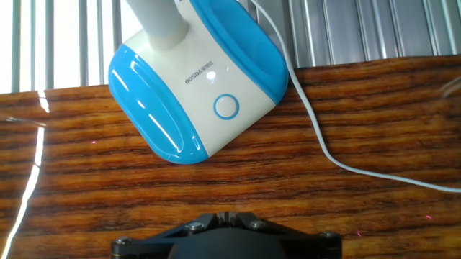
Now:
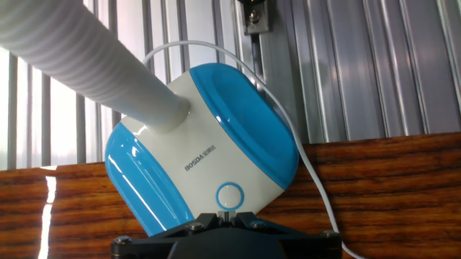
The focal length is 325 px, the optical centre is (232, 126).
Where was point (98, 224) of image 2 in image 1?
[100, 141]
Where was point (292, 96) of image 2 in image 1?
[282, 25]
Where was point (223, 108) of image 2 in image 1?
[219, 27]
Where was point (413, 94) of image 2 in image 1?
[391, 24]
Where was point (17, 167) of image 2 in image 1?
[21, 90]
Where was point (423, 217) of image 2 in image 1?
[400, 129]
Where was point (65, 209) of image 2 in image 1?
[68, 128]
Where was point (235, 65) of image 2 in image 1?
out of view
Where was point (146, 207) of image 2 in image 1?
[148, 118]
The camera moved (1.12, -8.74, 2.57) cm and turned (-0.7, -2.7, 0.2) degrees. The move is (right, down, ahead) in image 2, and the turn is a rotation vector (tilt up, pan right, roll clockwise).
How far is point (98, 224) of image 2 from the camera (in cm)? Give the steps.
Same point in image 1: (100, 141)
Lens distortion: small
Corrected for the turn = (100, 141) rotated by (0.7, 2.7, -0.2) degrees = (118, 137)
Parallax in y = 137 - 224 = -87 px
Pixels from centre = 137 - 126 = 11 px
Depth = (focal length * move down - pixels from centre * move ahead) / parallax = (325 * (-8.74) - 11 * 2.57) / (-87) = (-2840.5 - 28.27) / (-87) = -2868.77 / (-87) = 33.0 cm
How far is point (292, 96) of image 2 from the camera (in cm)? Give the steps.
Same point in image 1: (282, 25)
Lens distortion: small
Corrected for the turn = (282, 25) rotated by (0.7, 2.7, -0.2) degrees = (298, 20)
Parallax in y = 20 - 96 = -76 px
Pixels from centre = 20 - 126 = -106 px
Depth = (focal length * move down - pixels from centre * move ahead) / parallax = (325 * (-8.74) - (-106) * 2.57) / (-76) = (-2840.5 - (-272.42)) / (-76) = -2568.08 / (-76) = 33.8 cm
